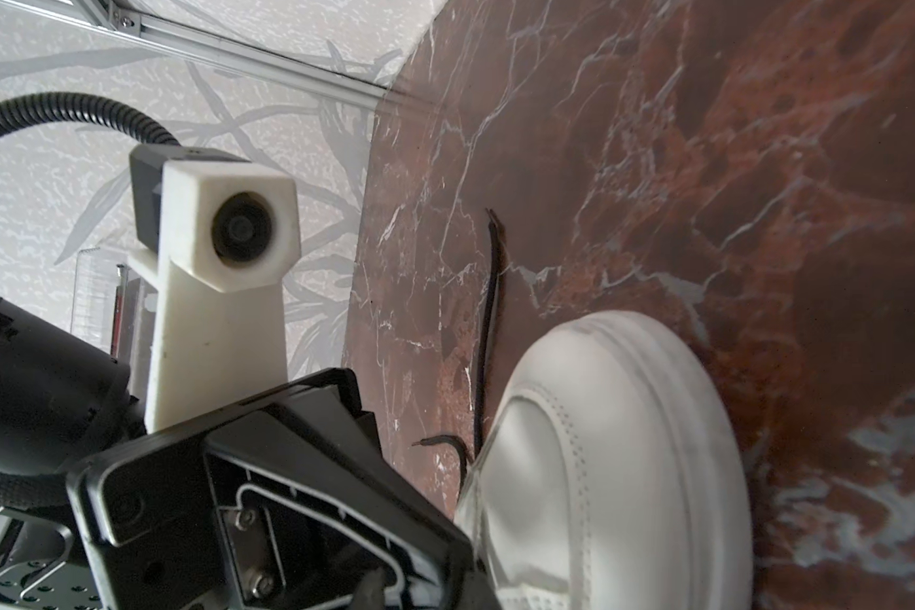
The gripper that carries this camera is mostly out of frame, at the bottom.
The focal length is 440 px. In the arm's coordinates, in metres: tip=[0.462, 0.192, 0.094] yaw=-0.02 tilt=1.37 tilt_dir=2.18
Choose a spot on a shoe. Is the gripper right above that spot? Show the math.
Shoe: pixel (605, 521)
Where the gripper would land: (546, 589)
Offset right in the picture ≈ 0.014 m
Offset up in the picture ≈ 0.013 m
Picture right, in the arm's axes = (cos(yaw), sin(yaw)) = (cos(-0.02), sin(-0.02)) = (1.000, -0.020)
Picture up, in the arm's axes = (-sin(yaw), cos(yaw)) = (0.020, 1.000)
Move = offset right × picture right + offset up × picture up = 0.014 × (1.000, -0.020) + 0.013 × (0.020, 1.000) = (0.014, 0.013) m
Goal = tip + move = (0.462, 0.192) + (0.014, 0.013) = (0.476, 0.205) m
Length of the move = √(0.014² + 0.013²) = 0.019 m
Lined up (within 0.02 m)? 0.019 < 0.02, so yes
